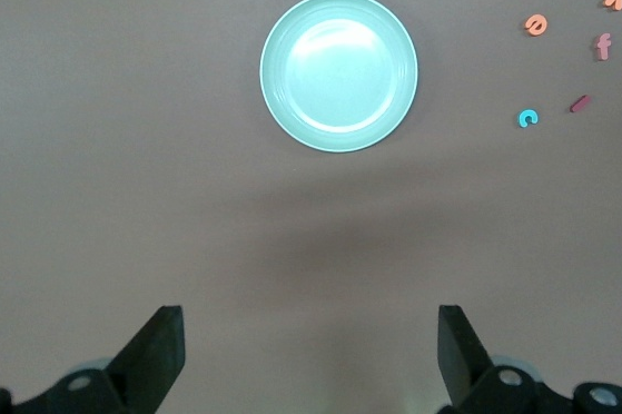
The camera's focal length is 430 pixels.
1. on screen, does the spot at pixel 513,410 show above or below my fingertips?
below
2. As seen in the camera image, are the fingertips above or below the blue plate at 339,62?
below
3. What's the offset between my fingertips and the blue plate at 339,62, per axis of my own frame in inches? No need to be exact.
0 right, 6 up and 16 forward
